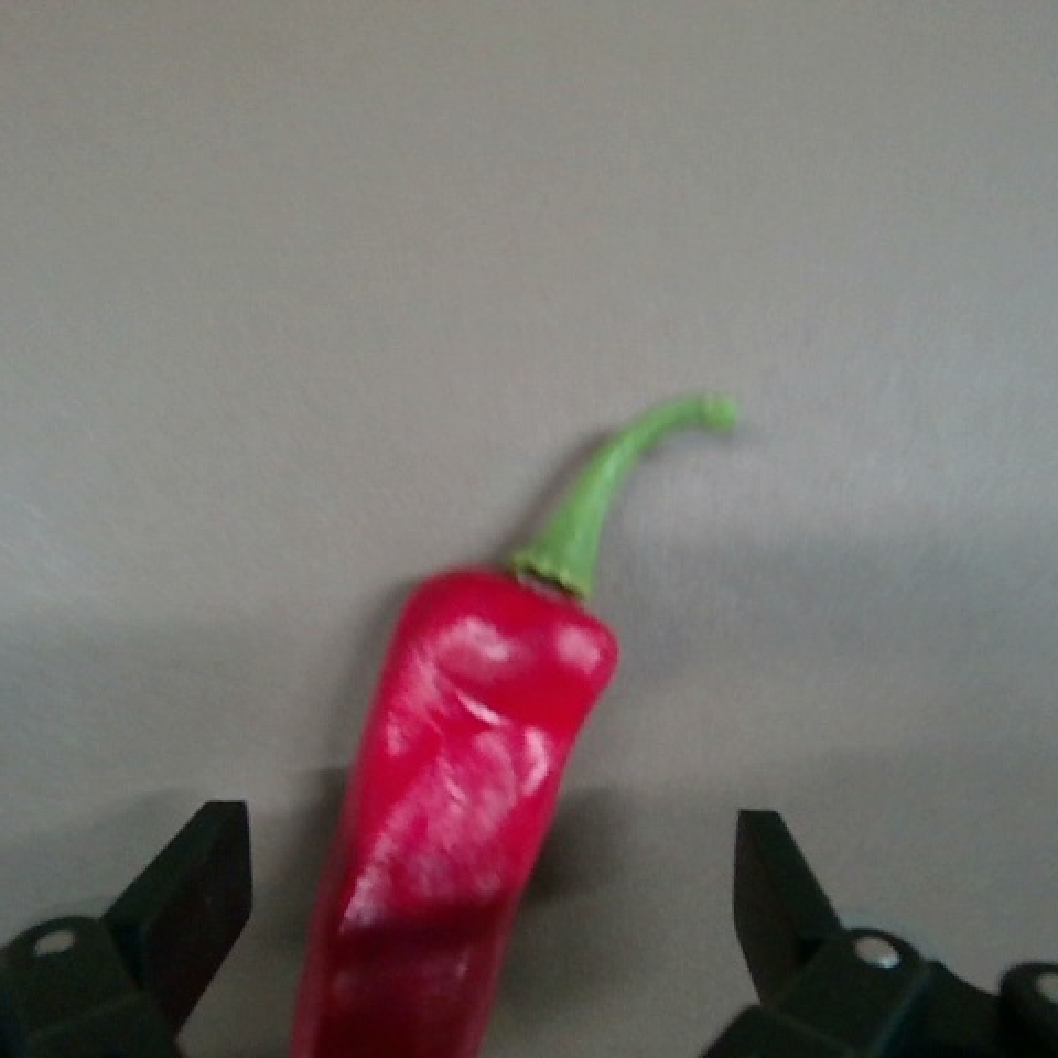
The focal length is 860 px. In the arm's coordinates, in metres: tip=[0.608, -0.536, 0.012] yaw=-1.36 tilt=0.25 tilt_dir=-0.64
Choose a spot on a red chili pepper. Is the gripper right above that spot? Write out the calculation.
Red chili pepper: pixel (499, 666)
Spot straight below the gripper: (493, 861)
Error right in the image: about 0.000 m
Error up in the image: about 0.039 m
Image right, in the arm's axes = (cos(yaw), sin(yaw)) = (cos(-1.36), sin(-1.36)) = (0.209, -0.978)
Image up, in the arm's axes = (-sin(yaw), cos(yaw)) = (0.978, 0.209)
Move = error right * image right + error up * image up = 0.000 * (0.209, -0.978) + 0.039 * (0.978, 0.209) = (0.038, 0.008) m
New position = tip + move = (0.608, -0.536) + (0.038, 0.008) = (0.646, -0.528) m
Length of the move = sqrt(0.038^2 + 0.008^2) = 0.039 m
Lined up (within 0.02 m)? 0.039 >= 0.02, so no
